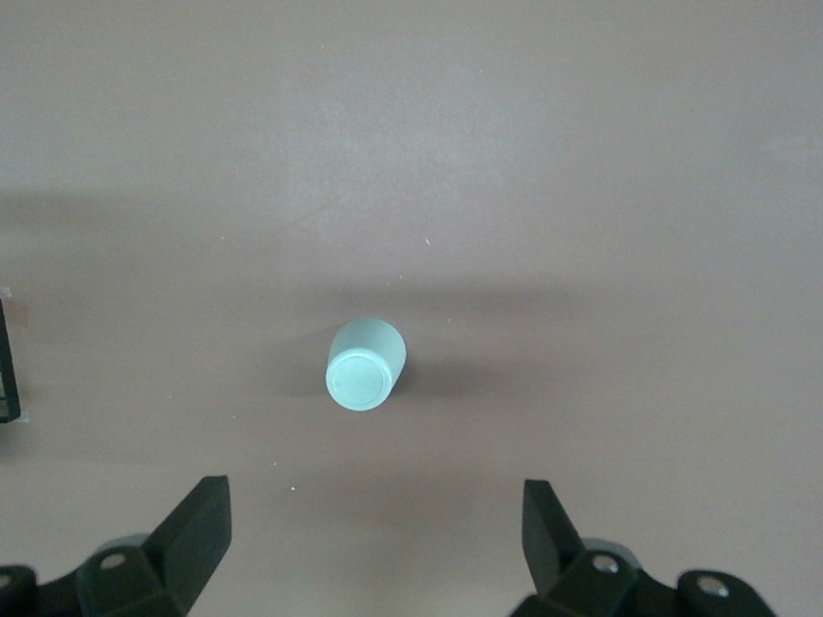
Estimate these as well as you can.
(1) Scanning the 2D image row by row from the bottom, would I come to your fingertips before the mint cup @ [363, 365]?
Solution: Yes.
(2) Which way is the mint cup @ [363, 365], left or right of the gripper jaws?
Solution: left
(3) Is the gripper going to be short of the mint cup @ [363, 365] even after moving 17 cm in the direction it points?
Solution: Yes.
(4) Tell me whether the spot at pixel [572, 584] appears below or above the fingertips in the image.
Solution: Below.
